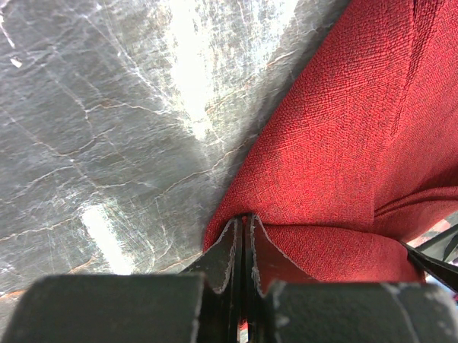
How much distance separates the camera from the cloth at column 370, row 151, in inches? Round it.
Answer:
Around 6 inches.
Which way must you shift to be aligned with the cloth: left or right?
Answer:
Right.
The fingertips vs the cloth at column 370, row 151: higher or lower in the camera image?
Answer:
Lower.
